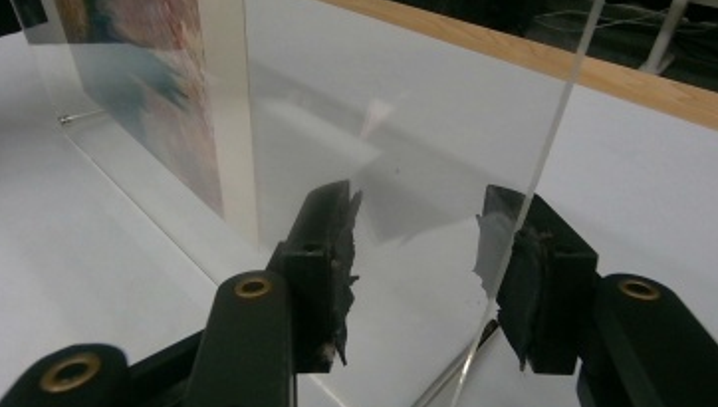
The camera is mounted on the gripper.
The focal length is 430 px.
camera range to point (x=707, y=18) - 1592 mm
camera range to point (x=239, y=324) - 61 mm
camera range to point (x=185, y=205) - 260 mm
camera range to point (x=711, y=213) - 225 mm
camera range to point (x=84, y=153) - 303 mm
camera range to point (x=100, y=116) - 334 mm
